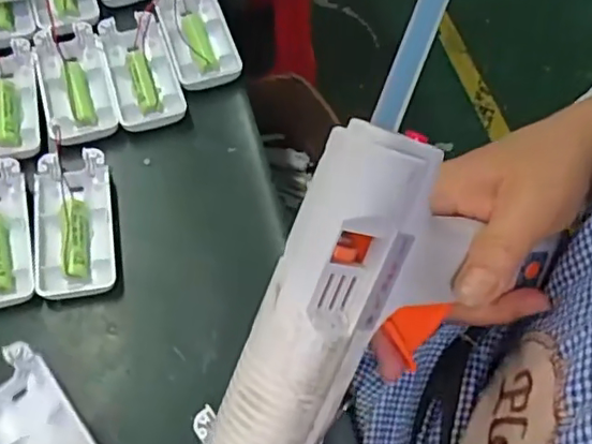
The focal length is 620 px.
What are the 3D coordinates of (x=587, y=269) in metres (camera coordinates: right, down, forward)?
(0.130, 0.021, 0.289)

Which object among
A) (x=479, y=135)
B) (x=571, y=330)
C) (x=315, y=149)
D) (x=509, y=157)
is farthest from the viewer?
(x=479, y=135)

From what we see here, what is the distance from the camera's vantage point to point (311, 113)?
41.75 inches

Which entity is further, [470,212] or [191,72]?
[191,72]

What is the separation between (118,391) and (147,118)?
0.573 feet

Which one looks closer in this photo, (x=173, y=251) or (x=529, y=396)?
(x=529, y=396)

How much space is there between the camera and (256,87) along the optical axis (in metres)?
1.034

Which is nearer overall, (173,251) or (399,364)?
(399,364)

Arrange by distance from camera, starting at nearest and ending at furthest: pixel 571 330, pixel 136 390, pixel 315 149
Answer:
pixel 571 330
pixel 136 390
pixel 315 149

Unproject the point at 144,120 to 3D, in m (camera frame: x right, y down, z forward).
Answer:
(-0.101, -0.067, 0.403)

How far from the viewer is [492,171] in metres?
0.299

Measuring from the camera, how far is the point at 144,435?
33.1 cm

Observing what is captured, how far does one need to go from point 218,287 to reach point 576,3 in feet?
5.018

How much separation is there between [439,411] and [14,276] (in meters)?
0.257

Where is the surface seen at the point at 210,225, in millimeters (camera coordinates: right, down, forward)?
(-53, 2, 382)

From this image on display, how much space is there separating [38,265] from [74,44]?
0.555 ft

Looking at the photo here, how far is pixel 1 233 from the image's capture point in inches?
14.12

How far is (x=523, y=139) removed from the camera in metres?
0.318

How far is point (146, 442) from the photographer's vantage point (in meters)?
0.330

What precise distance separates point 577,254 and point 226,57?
258mm

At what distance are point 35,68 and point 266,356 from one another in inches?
10.94

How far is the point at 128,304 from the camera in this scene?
0.357 m

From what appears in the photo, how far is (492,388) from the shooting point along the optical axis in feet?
1.080
